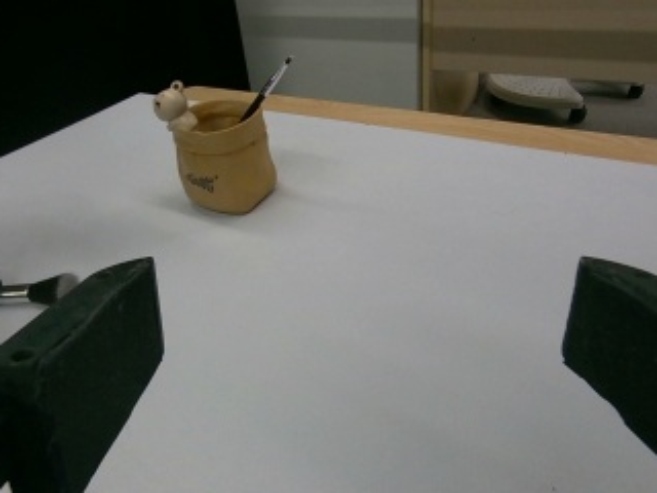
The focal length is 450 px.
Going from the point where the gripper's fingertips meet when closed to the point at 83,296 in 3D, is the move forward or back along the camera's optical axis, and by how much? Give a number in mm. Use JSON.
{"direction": "back", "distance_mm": 42}

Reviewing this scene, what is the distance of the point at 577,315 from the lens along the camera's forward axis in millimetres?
90

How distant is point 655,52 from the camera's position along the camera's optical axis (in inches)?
45.91

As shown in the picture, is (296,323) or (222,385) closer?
(222,385)

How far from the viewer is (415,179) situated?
395 millimetres

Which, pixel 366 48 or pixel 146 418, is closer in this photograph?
pixel 146 418

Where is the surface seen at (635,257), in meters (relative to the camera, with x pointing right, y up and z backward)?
(0.198, -0.007, -0.289)

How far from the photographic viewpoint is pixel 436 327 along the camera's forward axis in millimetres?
263

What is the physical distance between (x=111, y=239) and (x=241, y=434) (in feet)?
0.76

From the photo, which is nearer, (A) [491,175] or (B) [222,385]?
(B) [222,385]

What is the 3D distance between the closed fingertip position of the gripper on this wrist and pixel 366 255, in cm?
21.1

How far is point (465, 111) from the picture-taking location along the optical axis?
193.8cm

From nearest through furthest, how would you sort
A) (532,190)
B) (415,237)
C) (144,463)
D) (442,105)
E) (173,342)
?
(144,463) → (173,342) → (415,237) → (532,190) → (442,105)

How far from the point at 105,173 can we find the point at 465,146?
1.236ft

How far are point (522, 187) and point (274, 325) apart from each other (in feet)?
0.77

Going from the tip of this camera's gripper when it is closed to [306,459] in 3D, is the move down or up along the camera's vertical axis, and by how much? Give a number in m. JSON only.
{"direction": "down", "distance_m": 0.094}

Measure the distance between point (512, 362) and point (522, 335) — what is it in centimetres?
2.1

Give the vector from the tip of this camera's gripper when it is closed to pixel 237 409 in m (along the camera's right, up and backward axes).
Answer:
(-0.055, -0.080, -0.122)

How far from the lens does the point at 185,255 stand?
1.138ft

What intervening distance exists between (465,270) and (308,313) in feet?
0.35

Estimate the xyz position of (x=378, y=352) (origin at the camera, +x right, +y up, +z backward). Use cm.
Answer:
(2.9, -6.0, -25.4)

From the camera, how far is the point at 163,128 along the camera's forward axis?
1.851 feet

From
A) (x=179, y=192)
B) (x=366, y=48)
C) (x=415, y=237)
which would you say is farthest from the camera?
(x=366, y=48)

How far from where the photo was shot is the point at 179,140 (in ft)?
1.17

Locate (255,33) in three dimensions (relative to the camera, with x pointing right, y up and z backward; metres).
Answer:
(-0.272, 0.795, -1.656)

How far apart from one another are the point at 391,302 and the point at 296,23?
152.9cm

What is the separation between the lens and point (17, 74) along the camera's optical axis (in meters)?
1.01
